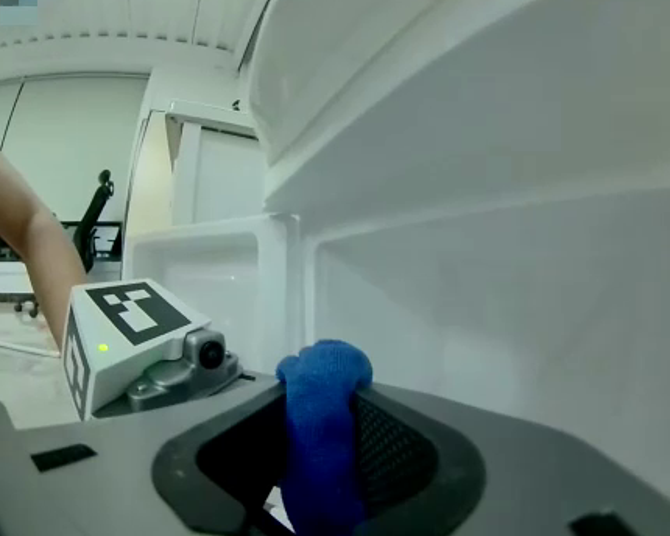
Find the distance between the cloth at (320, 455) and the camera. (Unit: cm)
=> roughly 8 cm
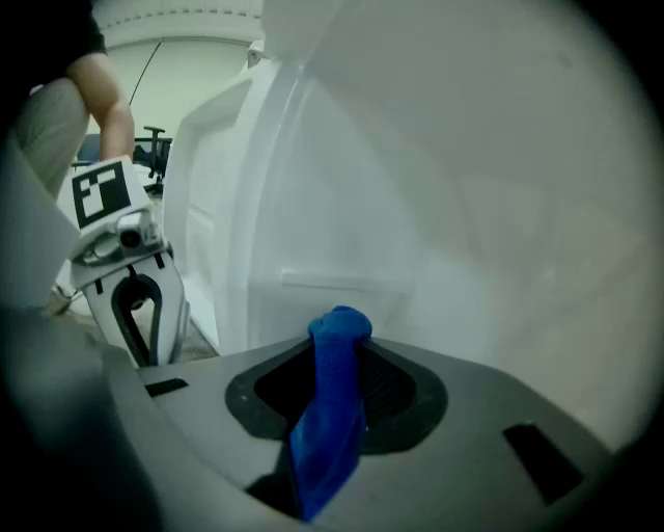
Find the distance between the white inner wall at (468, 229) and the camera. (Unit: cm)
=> roughly 12 cm
